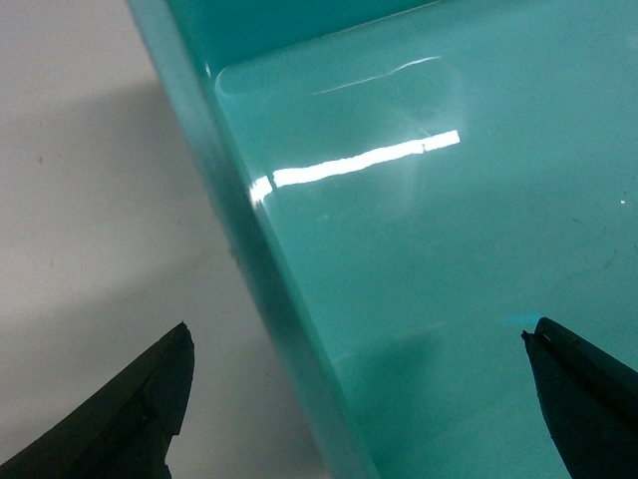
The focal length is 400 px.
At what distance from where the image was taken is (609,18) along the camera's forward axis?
17.7 cm

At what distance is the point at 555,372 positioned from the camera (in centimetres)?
9.0

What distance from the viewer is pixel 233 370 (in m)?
0.149

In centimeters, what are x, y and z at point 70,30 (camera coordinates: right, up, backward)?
(-9.9, 8.4, -15.4)

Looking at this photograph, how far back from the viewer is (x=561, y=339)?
90mm

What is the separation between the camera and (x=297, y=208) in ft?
0.475

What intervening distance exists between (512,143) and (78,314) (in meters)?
0.179

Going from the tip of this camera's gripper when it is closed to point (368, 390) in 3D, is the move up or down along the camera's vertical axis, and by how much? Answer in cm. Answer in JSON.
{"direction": "down", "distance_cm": 2.8}

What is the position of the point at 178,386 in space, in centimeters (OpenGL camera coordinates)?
(-3.3, -3.1, -9.0)

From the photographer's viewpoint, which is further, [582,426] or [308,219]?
[308,219]

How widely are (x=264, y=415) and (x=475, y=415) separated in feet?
0.259

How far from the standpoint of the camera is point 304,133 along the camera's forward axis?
14.8 cm

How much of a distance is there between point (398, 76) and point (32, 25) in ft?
0.460

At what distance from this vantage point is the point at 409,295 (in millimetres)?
151

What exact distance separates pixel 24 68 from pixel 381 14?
137 millimetres

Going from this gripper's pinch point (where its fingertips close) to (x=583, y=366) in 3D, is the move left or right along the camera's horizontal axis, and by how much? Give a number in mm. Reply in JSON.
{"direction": "right", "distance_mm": 43}

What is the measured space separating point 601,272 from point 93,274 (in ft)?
0.658

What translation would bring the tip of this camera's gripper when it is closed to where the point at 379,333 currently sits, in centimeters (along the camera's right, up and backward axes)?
(1.0, -0.8, -4.7)

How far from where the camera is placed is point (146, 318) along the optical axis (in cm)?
14.7

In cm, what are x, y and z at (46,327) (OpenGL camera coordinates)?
(-10.1, -2.8, -14.3)

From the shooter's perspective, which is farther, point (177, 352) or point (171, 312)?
point (171, 312)

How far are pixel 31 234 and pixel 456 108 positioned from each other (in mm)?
168

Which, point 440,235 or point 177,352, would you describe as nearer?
point 177,352

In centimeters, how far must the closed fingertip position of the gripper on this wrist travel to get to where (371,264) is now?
5.2

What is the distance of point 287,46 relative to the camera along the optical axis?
0.488 ft
